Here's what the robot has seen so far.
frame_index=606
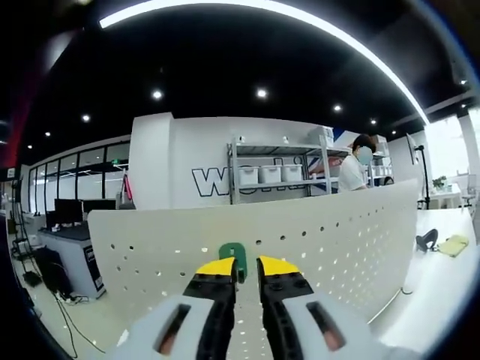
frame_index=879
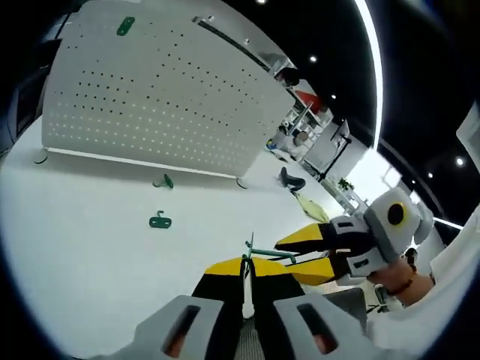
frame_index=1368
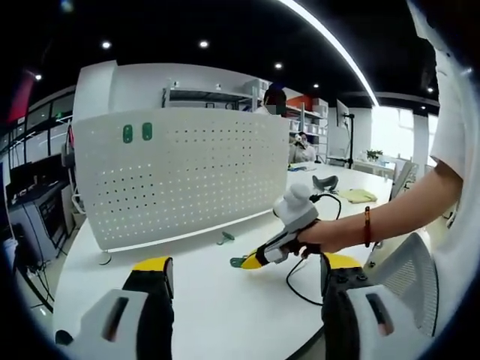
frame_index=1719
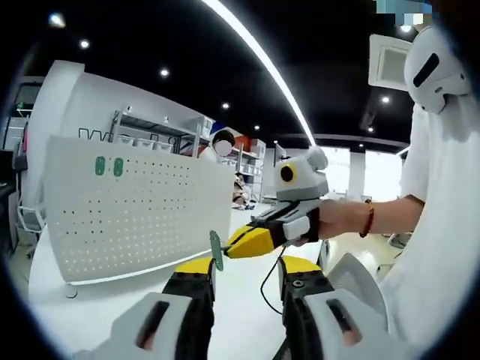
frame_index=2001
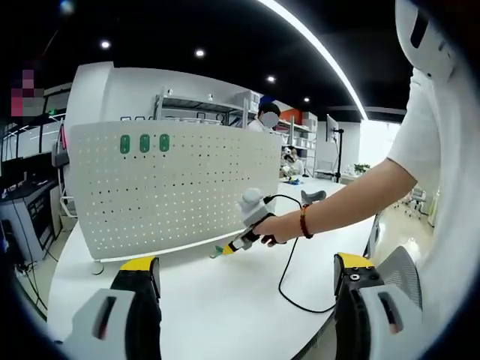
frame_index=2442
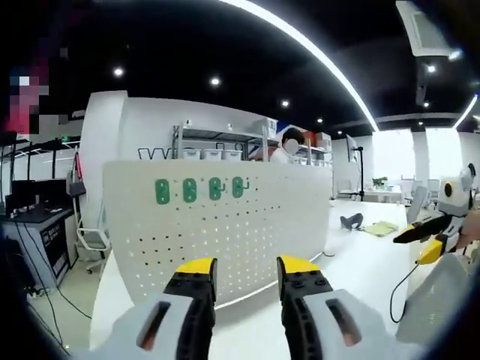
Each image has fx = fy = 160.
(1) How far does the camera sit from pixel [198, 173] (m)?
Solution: I'd estimate 0.29 m.
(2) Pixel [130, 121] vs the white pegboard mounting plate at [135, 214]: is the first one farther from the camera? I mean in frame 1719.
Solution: Yes.
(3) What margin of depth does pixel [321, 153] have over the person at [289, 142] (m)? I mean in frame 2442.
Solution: It's 2.98 m deeper.
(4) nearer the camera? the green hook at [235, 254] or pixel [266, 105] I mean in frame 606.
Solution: The green hook at [235, 254], I think.
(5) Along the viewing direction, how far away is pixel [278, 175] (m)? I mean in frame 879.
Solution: The camera is 1.00 m from pixel [278, 175].
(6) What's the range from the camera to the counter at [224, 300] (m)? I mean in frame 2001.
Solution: 0.27 m.
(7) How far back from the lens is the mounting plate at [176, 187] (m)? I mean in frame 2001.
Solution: Close to 0.40 m.
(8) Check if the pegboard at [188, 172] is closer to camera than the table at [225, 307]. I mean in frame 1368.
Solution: No.
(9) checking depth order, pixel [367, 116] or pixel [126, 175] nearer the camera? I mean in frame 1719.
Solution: Pixel [126, 175], it seems.
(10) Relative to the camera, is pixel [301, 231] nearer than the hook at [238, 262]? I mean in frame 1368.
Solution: Yes.
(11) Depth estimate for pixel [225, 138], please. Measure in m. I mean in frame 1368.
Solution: About 0.45 m from the camera.
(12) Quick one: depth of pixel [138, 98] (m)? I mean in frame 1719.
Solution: That's 2.11 m.
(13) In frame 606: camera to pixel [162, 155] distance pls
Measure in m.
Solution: I'd say 2.14 m.
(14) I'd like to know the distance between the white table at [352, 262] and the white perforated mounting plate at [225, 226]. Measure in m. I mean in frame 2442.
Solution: It comes to 0.53 m.
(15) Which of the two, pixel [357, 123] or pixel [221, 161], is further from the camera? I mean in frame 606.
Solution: Farther: pixel [357, 123]
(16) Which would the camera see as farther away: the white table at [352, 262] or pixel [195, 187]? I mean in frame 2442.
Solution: Looks like the white table at [352, 262].
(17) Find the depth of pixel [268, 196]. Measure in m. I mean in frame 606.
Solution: About 2.70 m.
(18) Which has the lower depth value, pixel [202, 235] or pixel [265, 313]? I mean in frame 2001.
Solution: It looks like pixel [265, 313] is nearer.
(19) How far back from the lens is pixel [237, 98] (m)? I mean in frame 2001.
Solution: The depth is 2.97 m.
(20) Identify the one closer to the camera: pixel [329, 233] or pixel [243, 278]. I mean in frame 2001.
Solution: pixel [243, 278]
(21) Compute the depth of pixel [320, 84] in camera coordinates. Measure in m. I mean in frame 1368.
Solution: 3.78 m.
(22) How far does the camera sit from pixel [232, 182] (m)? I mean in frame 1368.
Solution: 0.50 m from the camera.
